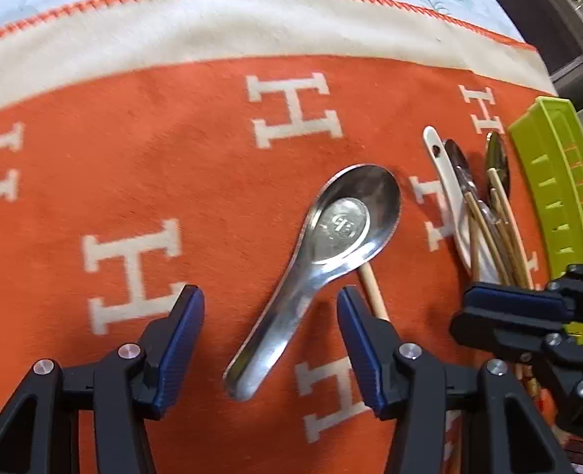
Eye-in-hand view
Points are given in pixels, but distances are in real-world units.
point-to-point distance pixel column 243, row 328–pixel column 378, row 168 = 101 mm
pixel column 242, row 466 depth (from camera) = 119 mm
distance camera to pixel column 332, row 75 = 164 mm
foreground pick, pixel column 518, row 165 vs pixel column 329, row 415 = Pixel column 329, row 415
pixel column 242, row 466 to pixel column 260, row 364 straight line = 61 mm
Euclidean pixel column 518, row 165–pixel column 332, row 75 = 185 mm
